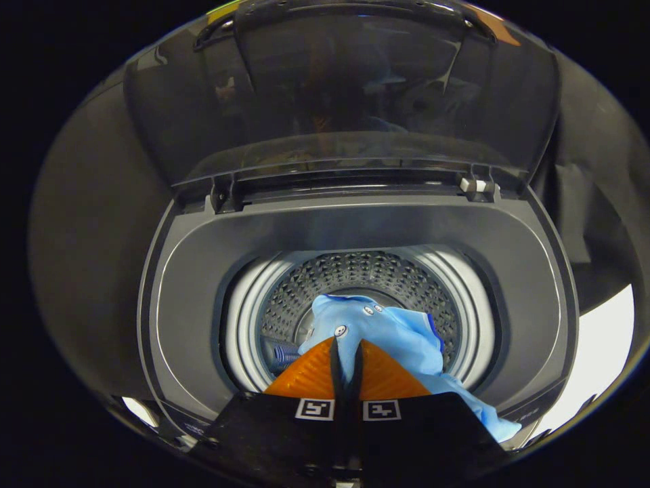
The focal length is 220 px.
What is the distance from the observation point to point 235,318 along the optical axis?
19.6 cm

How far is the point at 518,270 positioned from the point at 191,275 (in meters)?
0.29

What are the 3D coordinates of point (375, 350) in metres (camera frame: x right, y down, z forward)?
(0.028, 0.071, 0.112)

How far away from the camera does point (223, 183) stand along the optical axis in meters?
0.17

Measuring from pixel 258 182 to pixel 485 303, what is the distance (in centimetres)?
24.5

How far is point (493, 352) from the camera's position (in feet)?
0.45

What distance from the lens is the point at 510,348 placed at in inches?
4.63

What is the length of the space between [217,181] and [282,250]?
0.321ft

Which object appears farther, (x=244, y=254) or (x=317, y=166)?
(x=244, y=254)

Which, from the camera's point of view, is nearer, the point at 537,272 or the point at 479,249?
the point at 537,272

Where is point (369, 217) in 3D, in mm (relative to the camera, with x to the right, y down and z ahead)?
(34, -24, 167)

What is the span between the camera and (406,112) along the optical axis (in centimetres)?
12.1

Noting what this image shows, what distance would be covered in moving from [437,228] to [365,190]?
7.1cm

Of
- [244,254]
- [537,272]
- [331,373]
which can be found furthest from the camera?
[244,254]

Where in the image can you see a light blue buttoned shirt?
(395,332)

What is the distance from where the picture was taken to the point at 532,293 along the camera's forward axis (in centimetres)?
11.7

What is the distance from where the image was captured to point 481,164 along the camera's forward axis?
0.14 m

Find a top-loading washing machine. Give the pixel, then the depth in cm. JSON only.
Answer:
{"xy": [198, 285], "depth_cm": 17.9}

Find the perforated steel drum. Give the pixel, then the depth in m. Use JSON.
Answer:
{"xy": [361, 270], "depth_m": 0.214}

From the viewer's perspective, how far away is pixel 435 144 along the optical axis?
139 millimetres
